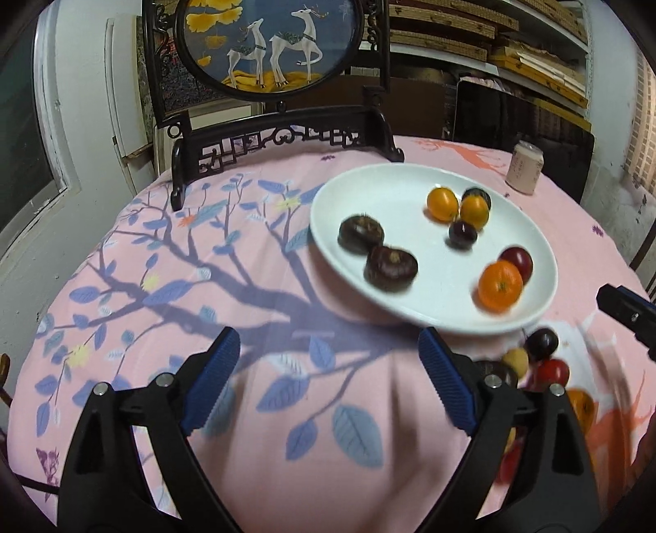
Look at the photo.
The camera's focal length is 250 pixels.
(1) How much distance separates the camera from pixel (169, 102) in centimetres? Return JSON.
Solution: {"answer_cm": 100.7}
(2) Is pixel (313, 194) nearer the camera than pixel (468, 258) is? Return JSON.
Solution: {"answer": false}
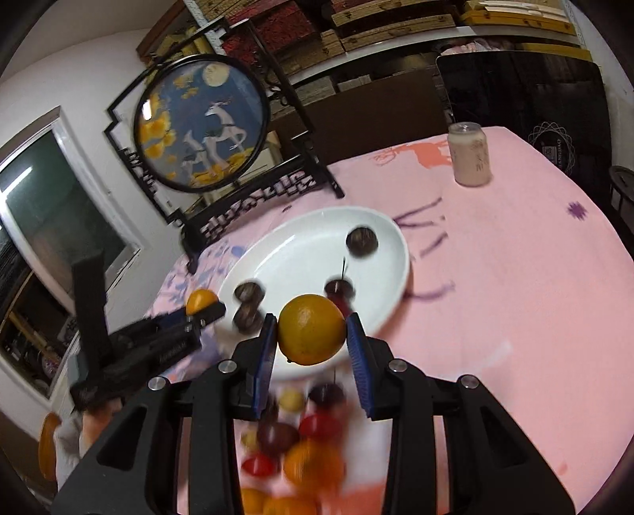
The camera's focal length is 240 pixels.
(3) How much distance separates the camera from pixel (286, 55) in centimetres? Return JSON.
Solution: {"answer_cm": 83.1}
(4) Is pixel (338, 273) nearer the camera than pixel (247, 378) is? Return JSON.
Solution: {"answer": false}
